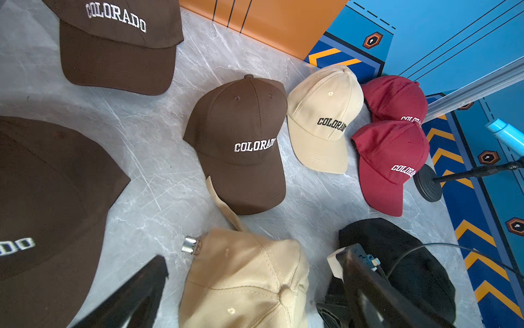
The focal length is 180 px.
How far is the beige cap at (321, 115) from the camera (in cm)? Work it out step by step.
True size: about 23.0 cm
Edge pixels: (308, 167), (334, 64)
Apparent size = sqrt((334 - 308)^2 + (167 - 64)^2) = 106 px
Depth = focal length * true size / apparent size = 180 * 23.0 / 106 = 39.1 cm
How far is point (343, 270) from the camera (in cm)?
9.9
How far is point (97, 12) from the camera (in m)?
0.266
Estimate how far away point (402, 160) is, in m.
0.429
